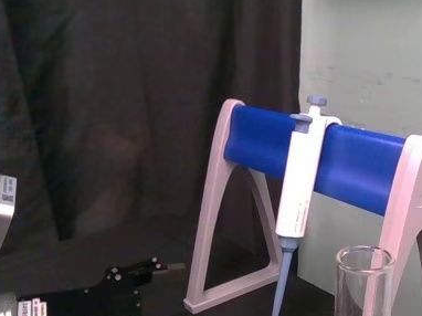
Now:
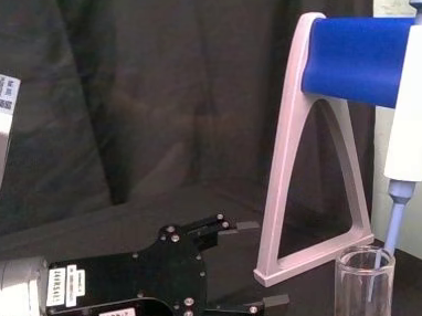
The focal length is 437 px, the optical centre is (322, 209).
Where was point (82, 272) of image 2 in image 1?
[44, 304]
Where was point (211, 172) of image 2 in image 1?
[152, 211]
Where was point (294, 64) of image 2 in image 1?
[218, 138]
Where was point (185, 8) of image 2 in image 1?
[132, 72]
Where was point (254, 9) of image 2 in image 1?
[194, 73]
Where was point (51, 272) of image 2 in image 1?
[20, 304]
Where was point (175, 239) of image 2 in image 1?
[117, 278]
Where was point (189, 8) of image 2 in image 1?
[136, 72]
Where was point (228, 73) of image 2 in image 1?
[169, 126]
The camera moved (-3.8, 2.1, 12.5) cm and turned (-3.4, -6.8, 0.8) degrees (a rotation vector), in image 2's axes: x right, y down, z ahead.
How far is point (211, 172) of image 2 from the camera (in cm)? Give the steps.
In image 1: (152, 211)
Lens distortion: small
Without the rotation = (152, 211) rotated by (3.4, 6.8, -0.8) degrees = (209, 187)
Parallax in y = 187 - 172 = 15 px
Pixels from centre = 187 - 209 = -22 px
Depth = (focal length × move down - pixels from centre × move ahead) / parallax = (437 × 2.1 - (-22) × 12.5) / 15 = (917.7 - (-275)) / 15 = 1192.7 / 15 = 79.5 cm
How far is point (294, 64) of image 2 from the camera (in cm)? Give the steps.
In image 1: (218, 138)
Lens distortion: small
Without the rotation = (218, 138) rotated by (3.4, 6.8, -0.8) degrees = (270, 114)
Parallax in y = 114 - 64 = 50 px
Pixels from centre = 114 - 209 = -95 px
Depth = (focal length × move down - pixels from centre × move ahead) / parallax = (437 × 2.1 - (-95) × 12.5) / 50 = (917.7 - (-1187.5)) / 50 = 2105.2 / 50 = 42.1 cm
